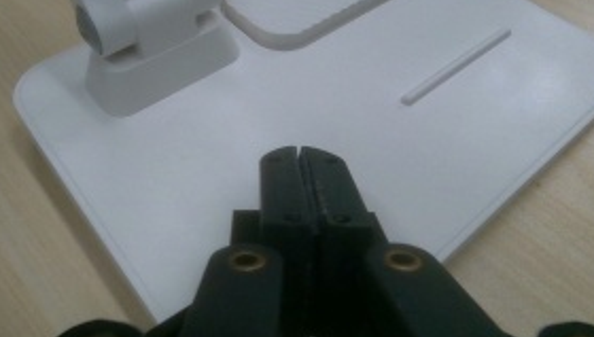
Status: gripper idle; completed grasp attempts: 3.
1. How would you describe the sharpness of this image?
The image is somewhat soft and slightly blurry.
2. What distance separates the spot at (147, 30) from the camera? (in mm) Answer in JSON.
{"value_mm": 119}
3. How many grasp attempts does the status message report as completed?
3 grasp attempts
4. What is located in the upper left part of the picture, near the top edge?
It is a white fixture with a rounded, cylindrical part mounted on a raised block.
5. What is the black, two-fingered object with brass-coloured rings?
A robotic gripper
